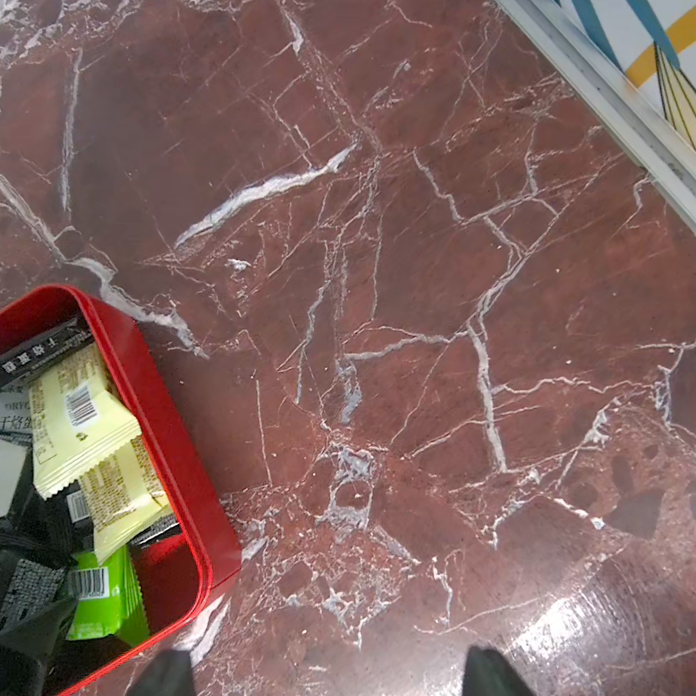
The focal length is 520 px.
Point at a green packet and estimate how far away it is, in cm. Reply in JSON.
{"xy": [100, 584], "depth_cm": 27.4}
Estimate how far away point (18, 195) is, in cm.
36.1
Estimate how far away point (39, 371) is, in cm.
29.2
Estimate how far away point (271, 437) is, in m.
0.32
